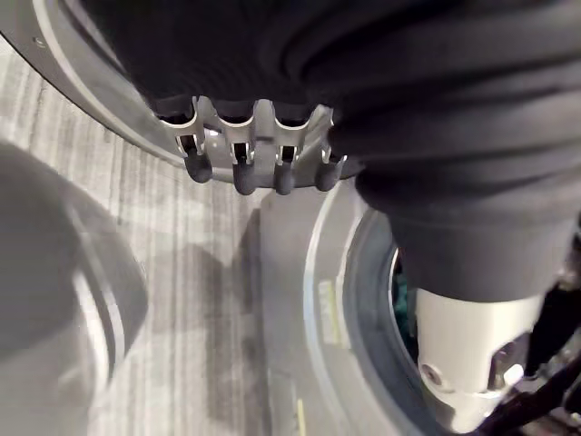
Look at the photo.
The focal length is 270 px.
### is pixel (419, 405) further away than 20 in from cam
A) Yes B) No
B

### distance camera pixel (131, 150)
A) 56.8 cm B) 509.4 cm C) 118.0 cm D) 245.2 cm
A

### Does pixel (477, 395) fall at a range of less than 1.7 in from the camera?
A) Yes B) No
B

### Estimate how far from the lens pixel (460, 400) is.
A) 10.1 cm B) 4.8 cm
A

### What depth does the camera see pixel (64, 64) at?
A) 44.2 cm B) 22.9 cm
B

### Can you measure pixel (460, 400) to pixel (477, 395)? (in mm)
6 mm

